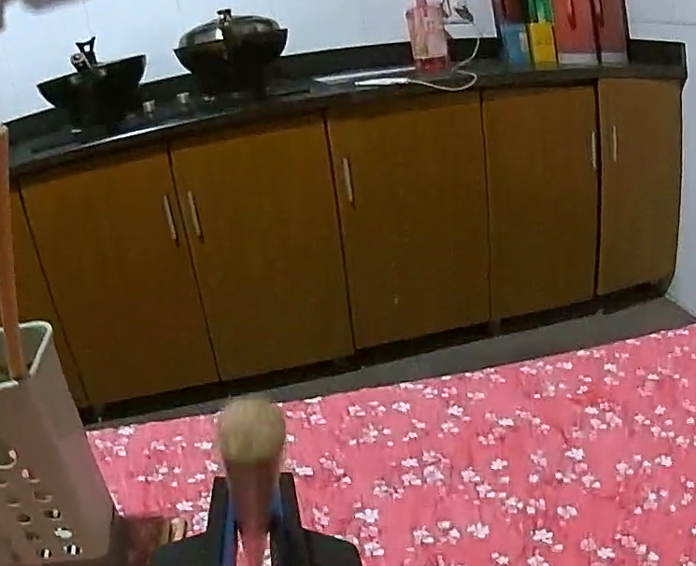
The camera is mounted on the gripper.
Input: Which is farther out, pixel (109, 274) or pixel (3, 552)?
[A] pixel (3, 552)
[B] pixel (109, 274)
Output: [B]
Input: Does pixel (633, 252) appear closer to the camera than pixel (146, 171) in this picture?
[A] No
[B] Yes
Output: [A]
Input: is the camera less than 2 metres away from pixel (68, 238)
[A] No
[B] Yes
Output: [B]
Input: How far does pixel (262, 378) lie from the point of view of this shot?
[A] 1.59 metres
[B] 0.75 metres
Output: [A]
